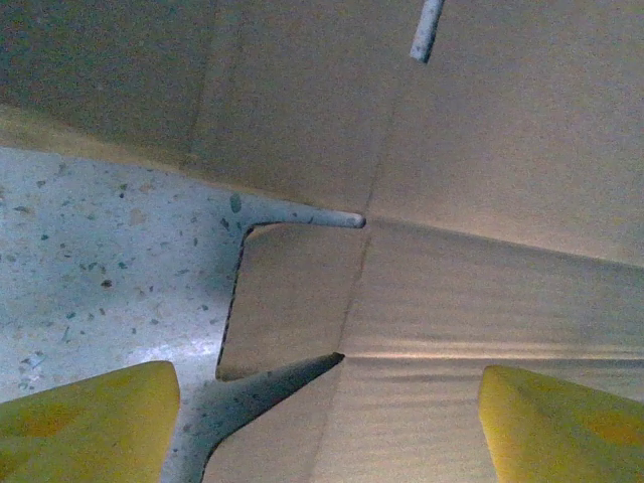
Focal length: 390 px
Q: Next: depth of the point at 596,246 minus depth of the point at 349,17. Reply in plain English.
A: The additional distance from the camera to the point at 596,246, beyond the point at 349,17, is 7.2 cm.
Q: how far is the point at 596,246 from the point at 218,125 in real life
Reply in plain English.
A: Measured point to point, the point at 218,125 and the point at 596,246 are 17.5 cm apart.
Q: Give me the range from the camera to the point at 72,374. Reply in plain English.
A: From the viewpoint of this photo, the point at 72,374 is 11.0 cm away.
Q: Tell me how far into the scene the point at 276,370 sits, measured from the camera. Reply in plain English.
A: The point at 276,370 appears at a camera distance of 13.5 cm.
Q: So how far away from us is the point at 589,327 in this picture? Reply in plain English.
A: The estimated depth of the point at 589,327 from the camera is 19.8 cm.
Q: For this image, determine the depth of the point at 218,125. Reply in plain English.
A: The depth of the point at 218,125 is 10.4 cm.
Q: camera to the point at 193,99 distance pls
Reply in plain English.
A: The camera sees the point at 193,99 at a depth of 10.0 cm.
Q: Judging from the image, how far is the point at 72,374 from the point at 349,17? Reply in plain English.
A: The 3D distance between the point at 72,374 and the point at 349,17 comes to 12.7 cm.
